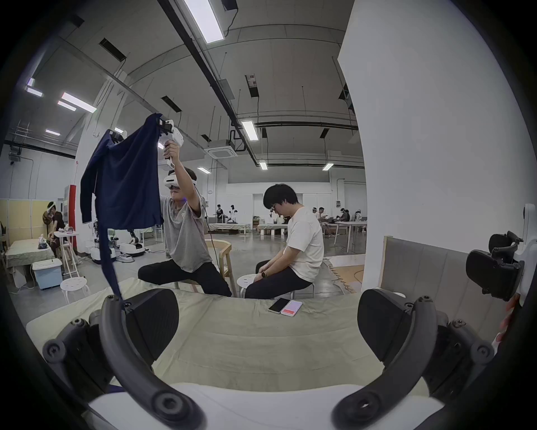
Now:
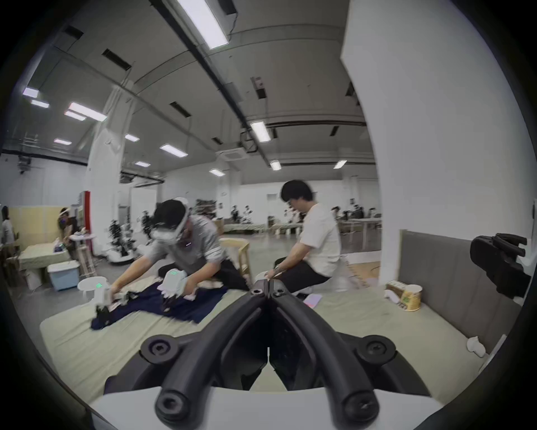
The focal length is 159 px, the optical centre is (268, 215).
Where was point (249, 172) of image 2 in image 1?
[237, 171]
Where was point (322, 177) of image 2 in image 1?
[309, 178]
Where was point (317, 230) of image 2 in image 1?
[302, 233]
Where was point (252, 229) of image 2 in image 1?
[237, 229]
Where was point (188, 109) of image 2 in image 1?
[178, 104]
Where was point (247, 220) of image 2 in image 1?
[231, 220]
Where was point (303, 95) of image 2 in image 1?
[295, 97]
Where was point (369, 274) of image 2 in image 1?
[352, 278]
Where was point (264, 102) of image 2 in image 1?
[256, 100]
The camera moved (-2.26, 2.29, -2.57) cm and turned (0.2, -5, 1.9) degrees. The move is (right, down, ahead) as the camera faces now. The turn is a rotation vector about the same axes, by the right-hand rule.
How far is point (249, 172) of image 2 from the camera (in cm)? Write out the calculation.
Match in image 1: (237, 171)
Lens distortion: small
With the camera's turn undone = (237, 171) rotated by (-0.2, 5, -1.9) degrees = (250, 173)
Shift in x = 250 - 249 = 1 px, too small to triangulate
Depth ≈ 900.7 cm
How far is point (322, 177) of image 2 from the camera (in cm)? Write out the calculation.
Match in image 1: (309, 178)
Lens distortion: small
With the camera's turn undone = (309, 178) rotated by (-0.2, 5, -1.9) degrees = (323, 176)
Shift in x = 323 - 322 = 1 px, too small to triangulate
Depth ≈ 846.2 cm
